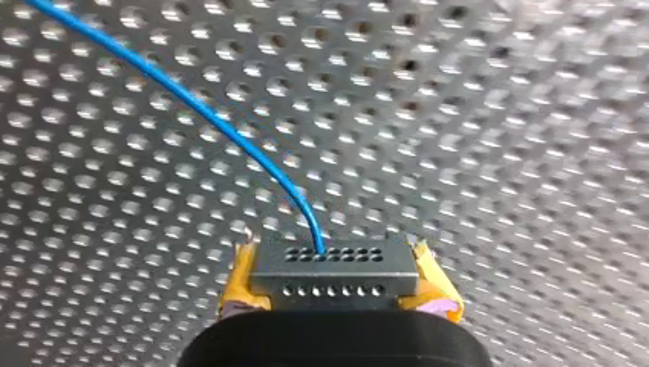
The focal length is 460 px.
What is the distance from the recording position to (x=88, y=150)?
248 millimetres

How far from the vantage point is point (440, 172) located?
0.24 metres

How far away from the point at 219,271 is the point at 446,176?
0.15m

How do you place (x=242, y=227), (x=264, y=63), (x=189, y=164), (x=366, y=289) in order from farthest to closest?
1. (x=242, y=227)
2. (x=189, y=164)
3. (x=264, y=63)
4. (x=366, y=289)

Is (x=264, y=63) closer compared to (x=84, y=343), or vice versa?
(x=264, y=63)

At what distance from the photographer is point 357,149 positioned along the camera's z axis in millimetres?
235

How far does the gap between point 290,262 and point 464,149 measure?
0.14 meters

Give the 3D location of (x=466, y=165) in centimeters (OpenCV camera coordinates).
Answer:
(7.1, -1.6, 23.5)

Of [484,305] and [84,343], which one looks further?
[84,343]

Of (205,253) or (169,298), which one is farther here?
(169,298)

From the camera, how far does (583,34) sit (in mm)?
196

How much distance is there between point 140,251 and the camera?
28.7cm

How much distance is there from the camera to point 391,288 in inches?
4.45

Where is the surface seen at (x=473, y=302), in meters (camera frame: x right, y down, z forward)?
(0.092, 0.066, 0.287)

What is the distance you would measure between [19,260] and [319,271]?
27.2 cm

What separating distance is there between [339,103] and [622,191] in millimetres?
152

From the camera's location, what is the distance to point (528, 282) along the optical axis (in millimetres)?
275

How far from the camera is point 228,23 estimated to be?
20.6 cm

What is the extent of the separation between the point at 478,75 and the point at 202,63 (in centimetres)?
12.7

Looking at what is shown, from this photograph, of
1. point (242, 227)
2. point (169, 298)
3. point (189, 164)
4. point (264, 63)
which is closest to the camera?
point (264, 63)

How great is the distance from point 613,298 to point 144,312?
0.30m

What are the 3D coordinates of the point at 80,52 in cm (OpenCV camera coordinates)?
(-11.7, -6.8, 22.0)

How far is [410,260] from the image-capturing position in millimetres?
117
